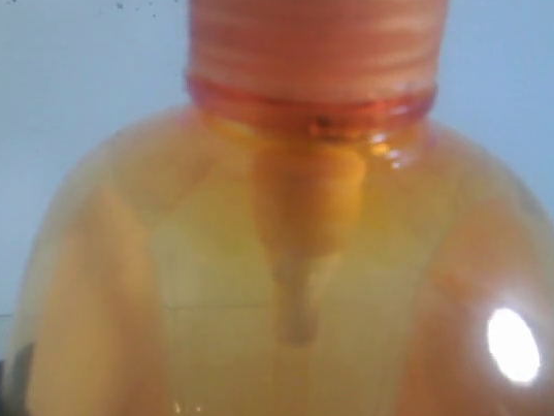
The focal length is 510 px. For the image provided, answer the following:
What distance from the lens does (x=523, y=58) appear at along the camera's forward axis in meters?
0.36

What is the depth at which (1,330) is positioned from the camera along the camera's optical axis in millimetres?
513

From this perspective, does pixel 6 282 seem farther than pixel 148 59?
Yes

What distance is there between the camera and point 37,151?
1.395ft

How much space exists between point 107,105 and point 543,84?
1.085 feet

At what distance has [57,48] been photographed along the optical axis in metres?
0.38

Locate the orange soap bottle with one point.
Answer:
[301,284]

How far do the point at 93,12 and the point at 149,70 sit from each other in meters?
0.05

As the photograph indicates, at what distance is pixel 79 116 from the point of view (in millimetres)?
407

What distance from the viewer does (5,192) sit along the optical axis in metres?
0.45

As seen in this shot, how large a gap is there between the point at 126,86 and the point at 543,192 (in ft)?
1.15

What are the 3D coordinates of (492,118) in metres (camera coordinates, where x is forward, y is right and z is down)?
(0.392, 0.168, -0.070)

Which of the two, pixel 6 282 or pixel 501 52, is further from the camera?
pixel 6 282

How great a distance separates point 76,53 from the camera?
381 millimetres

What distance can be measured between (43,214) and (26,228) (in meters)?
0.03

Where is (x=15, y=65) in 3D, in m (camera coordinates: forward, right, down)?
(0.388, -0.196, -0.107)

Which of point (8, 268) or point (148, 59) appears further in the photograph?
point (8, 268)

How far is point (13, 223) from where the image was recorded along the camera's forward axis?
18.28 inches
